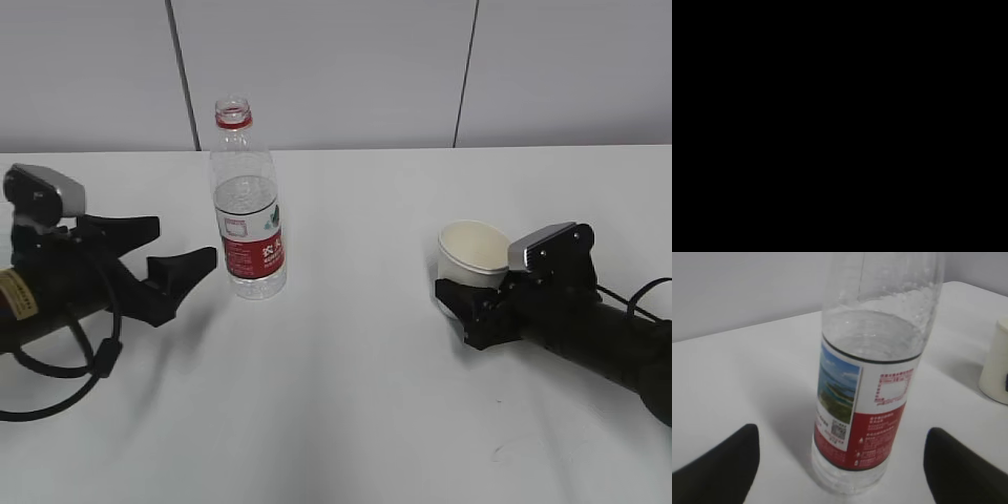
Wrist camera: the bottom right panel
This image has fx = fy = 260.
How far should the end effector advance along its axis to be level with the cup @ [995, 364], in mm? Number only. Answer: 236
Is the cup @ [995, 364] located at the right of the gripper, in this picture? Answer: yes
